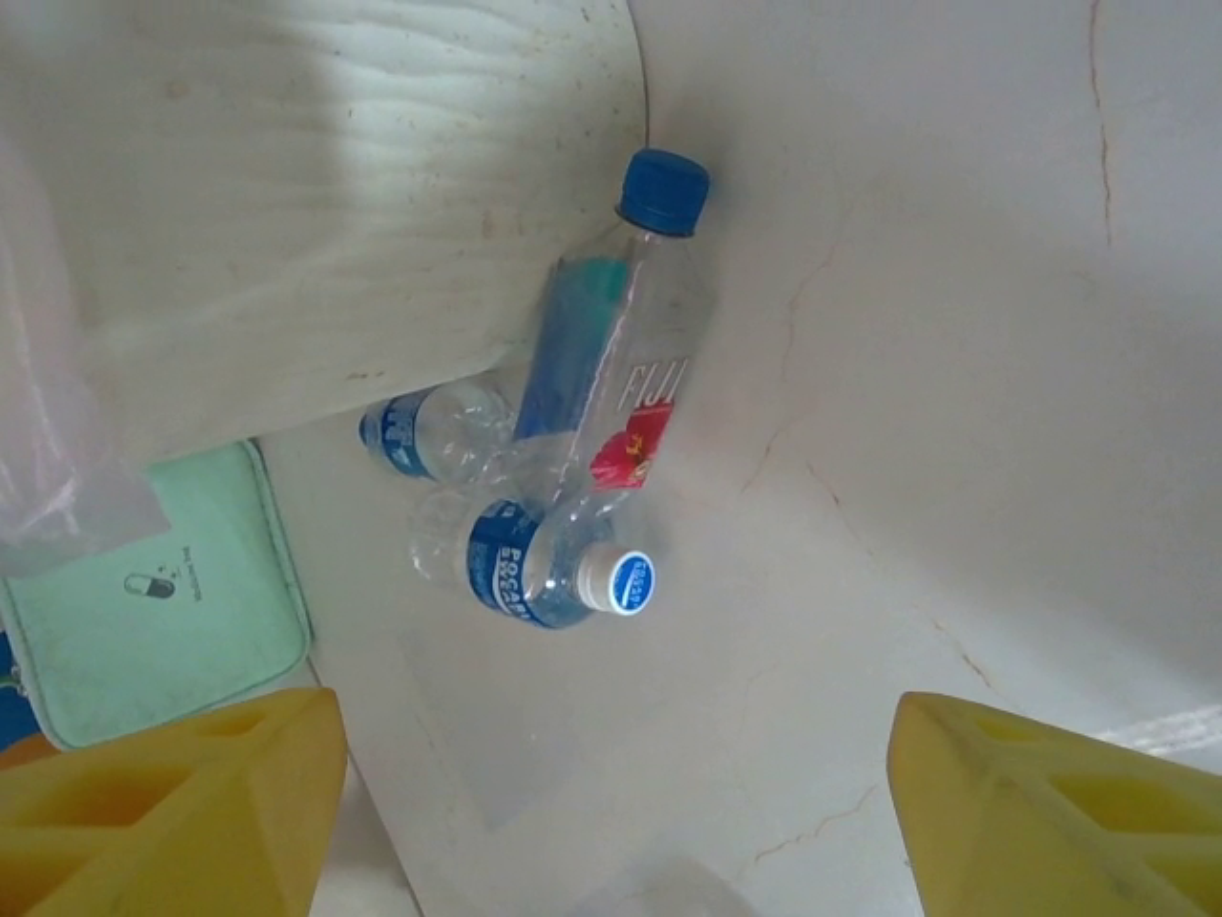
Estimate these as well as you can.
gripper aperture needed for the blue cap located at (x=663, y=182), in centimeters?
Just about 3.0 cm.
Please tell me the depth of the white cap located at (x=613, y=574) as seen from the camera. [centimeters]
Maybe 32.7 cm.
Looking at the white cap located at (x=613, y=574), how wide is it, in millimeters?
My estimate is 35 mm.
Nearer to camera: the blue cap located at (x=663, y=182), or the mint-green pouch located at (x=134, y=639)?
The blue cap is closer to the camera.
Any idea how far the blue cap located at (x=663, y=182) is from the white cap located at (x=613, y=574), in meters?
Estimated: 0.162 m.
